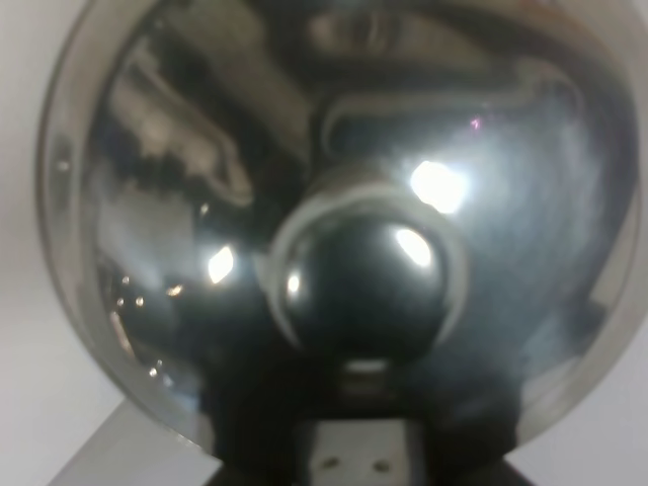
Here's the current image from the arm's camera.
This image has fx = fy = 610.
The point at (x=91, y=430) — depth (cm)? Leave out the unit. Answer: 33
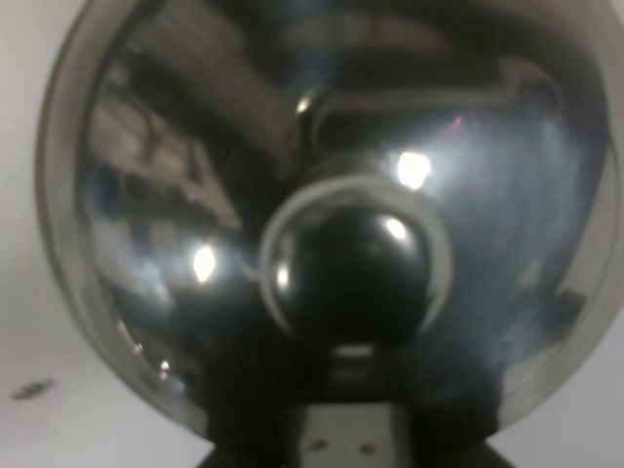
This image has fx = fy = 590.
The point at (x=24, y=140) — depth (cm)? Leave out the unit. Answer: 16
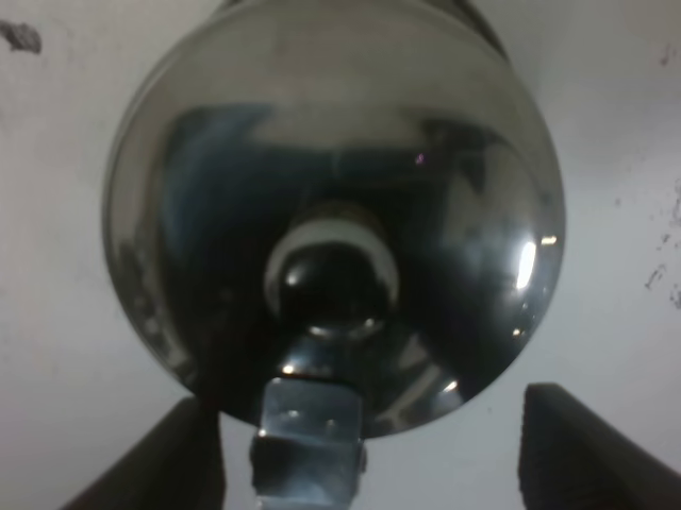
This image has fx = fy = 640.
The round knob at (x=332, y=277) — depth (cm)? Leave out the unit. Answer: 9
